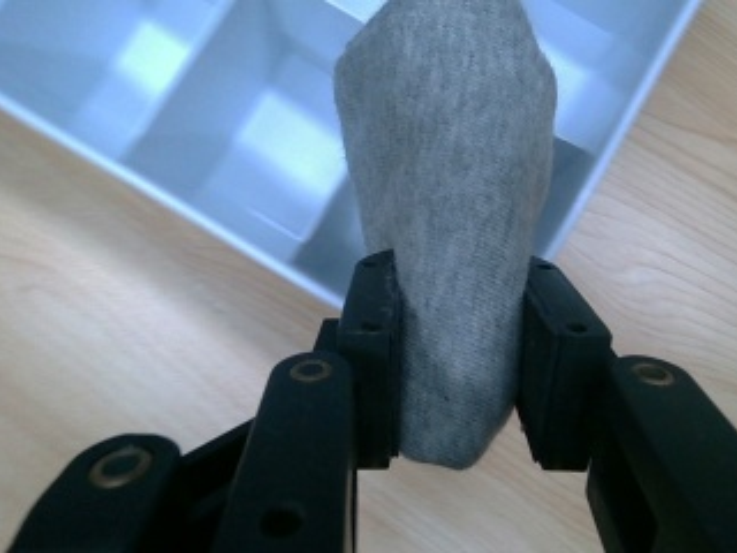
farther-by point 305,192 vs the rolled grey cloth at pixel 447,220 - 13.0cm
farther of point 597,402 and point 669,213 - Point 669,213
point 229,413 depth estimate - 21.0cm
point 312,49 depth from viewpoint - 20.2cm
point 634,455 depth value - 5.8cm
